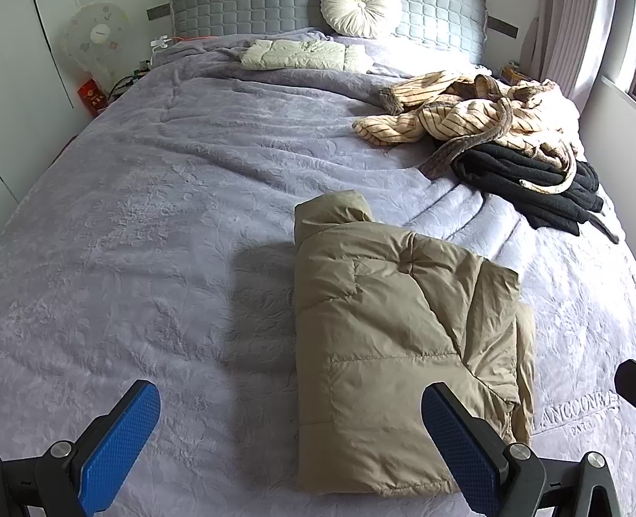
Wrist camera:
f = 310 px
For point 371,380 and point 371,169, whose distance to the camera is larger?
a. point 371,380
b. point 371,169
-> b. point 371,169
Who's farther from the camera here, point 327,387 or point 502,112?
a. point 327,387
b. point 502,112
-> b. point 502,112
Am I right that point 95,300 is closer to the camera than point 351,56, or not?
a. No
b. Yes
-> b. Yes
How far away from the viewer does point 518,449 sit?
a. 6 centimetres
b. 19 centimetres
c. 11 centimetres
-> a. 6 centimetres
